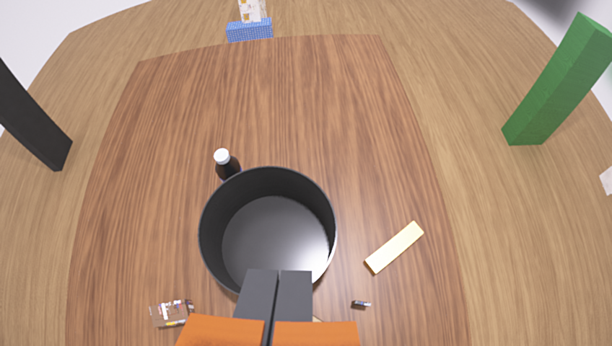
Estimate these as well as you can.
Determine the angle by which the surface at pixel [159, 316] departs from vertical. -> 90 degrees
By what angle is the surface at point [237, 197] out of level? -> 88 degrees
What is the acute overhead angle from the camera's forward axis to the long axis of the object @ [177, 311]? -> 73 degrees
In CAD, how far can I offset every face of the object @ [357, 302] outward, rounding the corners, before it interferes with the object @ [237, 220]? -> 8.2 cm
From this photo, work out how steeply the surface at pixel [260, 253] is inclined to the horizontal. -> 0 degrees
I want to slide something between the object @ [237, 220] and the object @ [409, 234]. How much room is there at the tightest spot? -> 7.3 cm
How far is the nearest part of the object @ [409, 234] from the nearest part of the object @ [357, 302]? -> 6.4 cm
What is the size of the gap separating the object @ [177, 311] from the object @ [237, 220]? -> 10.4 cm
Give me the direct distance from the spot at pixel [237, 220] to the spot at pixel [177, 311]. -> 24.9 cm
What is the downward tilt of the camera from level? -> 61 degrees
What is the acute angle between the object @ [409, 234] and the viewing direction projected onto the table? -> 58 degrees
